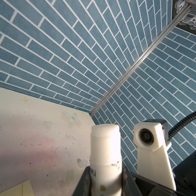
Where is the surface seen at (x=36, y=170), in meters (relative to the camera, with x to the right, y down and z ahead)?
(-0.175, 0.196, 0.314)

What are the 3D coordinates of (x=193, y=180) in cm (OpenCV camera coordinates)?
(13.5, 10.9, 13.7)

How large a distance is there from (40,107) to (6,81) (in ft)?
0.50

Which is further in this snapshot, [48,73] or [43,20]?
[48,73]

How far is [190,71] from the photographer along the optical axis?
0.61 metres

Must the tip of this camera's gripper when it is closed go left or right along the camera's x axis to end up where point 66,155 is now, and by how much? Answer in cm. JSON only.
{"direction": "left", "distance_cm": 12.7}

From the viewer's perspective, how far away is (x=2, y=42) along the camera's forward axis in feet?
1.30

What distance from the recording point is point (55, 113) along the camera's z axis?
0.57 meters

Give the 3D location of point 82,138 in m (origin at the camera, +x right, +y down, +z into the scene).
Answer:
(-0.080, 0.202, 0.566)

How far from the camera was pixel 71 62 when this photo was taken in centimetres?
55.8

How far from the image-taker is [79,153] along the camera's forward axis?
480mm

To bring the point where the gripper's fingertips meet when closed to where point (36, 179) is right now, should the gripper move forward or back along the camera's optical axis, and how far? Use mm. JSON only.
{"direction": "forward", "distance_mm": 207}

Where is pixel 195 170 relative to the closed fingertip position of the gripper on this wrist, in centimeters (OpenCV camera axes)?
(13.7, 3.9, 5.3)

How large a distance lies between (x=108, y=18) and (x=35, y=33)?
0.31 meters

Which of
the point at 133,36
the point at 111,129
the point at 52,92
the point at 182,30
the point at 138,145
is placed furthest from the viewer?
the point at 182,30

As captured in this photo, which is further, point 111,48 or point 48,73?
point 111,48

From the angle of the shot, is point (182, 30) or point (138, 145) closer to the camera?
point (138, 145)

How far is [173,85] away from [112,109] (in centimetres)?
42.2

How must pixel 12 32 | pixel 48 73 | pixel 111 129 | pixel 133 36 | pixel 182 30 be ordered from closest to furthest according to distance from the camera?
pixel 111 129 → pixel 12 32 → pixel 48 73 → pixel 133 36 → pixel 182 30

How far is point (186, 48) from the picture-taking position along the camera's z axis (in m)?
0.65

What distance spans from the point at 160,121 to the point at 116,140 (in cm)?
7.3

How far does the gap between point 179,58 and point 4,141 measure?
2.959ft

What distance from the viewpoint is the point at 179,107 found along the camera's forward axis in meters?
0.59

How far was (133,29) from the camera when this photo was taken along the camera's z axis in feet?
2.05

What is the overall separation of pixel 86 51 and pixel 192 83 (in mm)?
603

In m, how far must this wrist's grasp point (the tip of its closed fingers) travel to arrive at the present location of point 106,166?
0.03

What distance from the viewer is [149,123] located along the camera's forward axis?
0.12 metres
